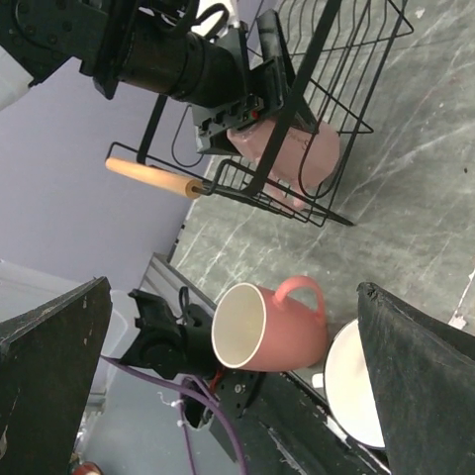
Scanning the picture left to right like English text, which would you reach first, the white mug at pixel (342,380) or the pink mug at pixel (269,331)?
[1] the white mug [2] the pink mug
2
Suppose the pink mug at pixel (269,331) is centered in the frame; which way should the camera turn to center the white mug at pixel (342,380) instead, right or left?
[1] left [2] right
2
